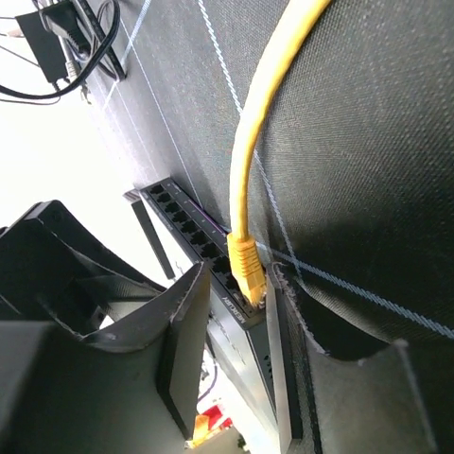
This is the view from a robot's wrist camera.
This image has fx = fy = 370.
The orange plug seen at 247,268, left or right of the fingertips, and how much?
0.4 cm to the right
